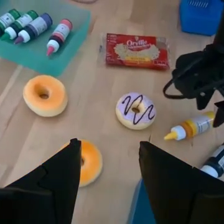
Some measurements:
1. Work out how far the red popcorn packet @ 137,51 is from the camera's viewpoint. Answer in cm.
51.4 cm
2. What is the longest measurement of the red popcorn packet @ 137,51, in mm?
166 mm
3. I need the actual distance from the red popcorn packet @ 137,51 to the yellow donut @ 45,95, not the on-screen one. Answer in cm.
25.9 cm
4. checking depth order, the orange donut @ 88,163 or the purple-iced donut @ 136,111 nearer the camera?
the orange donut
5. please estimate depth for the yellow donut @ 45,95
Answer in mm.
439 mm
